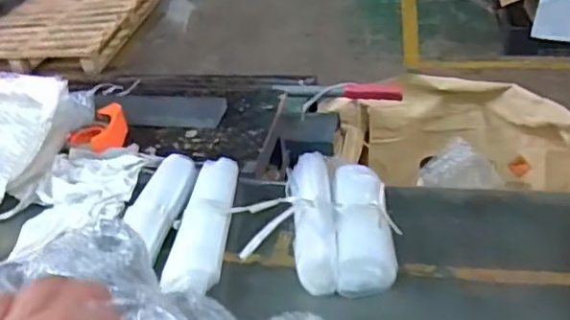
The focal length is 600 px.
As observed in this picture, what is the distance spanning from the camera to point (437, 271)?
0.806 meters

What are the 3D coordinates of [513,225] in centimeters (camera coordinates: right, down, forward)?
(33.1, 9.5, 86.5)

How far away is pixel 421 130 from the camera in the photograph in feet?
4.648

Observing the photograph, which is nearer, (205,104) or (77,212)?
(77,212)

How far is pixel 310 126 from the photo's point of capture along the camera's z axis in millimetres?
1277

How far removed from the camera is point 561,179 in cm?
130.2

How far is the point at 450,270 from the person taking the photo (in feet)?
2.644

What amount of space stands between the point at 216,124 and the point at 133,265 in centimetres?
62.5

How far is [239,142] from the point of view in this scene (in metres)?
1.129

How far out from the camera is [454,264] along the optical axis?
32.16 inches

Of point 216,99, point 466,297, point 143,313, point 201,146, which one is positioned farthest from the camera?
point 216,99

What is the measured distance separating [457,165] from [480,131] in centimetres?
10.5

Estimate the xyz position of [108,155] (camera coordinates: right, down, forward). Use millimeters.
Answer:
(-315, -8, 1071)

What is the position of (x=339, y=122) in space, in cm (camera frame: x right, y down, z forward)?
(12.3, -8.6, 135.9)

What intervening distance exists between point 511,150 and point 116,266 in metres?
1.047

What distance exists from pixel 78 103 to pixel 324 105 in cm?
55.3

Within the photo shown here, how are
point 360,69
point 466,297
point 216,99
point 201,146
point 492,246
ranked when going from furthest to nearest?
1. point 360,69
2. point 216,99
3. point 201,146
4. point 492,246
5. point 466,297

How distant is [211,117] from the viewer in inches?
47.68

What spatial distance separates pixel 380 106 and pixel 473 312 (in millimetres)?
719

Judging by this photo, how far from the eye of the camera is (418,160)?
1.425 m

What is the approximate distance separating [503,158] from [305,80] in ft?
1.717

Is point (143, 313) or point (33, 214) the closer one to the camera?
point (143, 313)

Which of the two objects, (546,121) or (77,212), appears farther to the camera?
(546,121)
